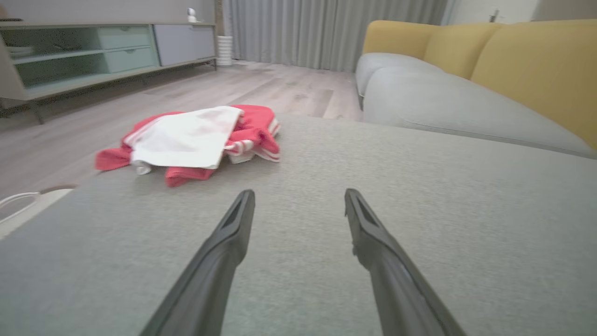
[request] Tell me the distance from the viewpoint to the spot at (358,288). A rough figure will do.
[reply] Maybe 16 cm.
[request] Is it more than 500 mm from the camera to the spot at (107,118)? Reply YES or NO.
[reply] YES.
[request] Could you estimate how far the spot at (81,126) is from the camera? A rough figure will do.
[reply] 122 cm, roughly.
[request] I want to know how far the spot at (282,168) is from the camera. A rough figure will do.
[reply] Somewhere near 27 cm.
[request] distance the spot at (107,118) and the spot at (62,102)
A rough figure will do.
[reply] Best guess: 57 cm.
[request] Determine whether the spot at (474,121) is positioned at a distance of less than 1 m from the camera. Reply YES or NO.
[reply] YES.
